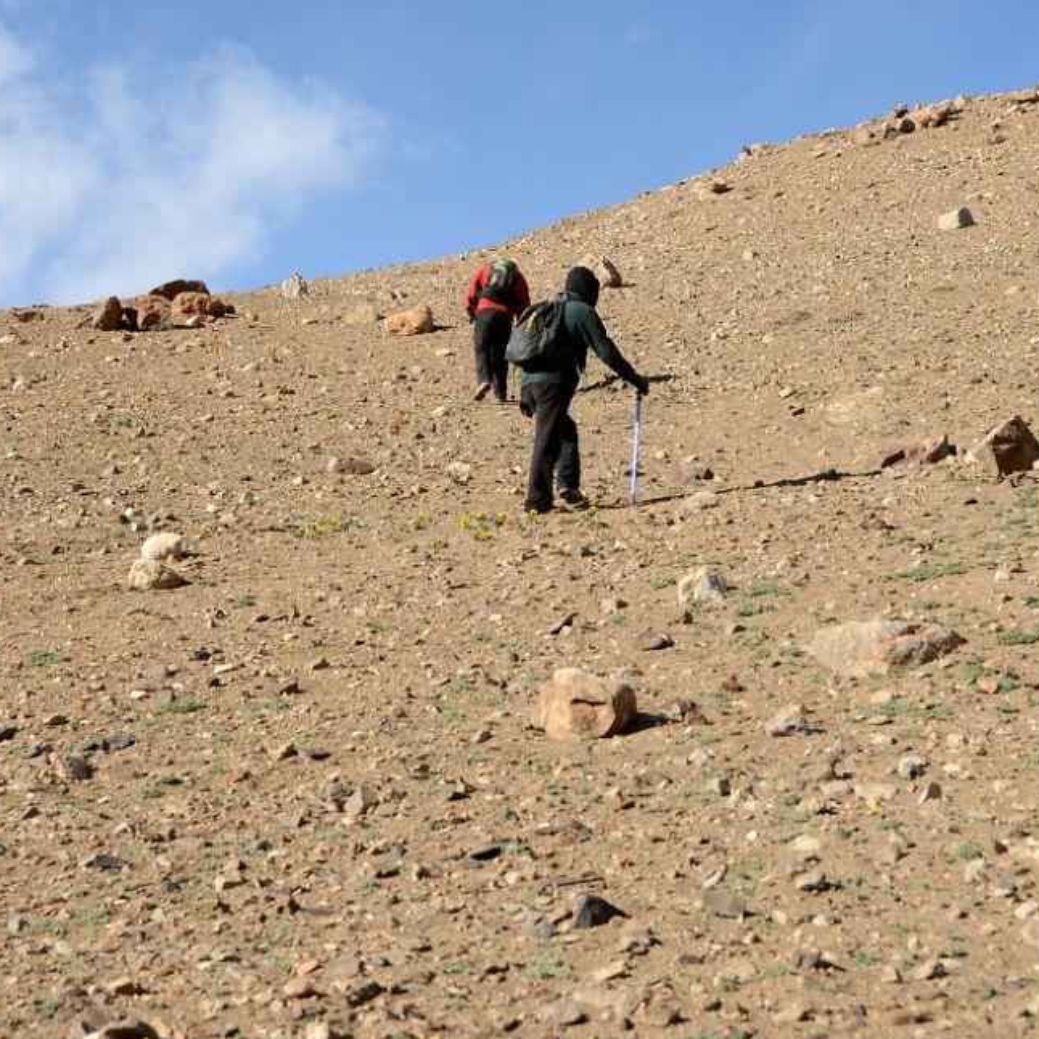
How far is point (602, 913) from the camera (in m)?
6.371
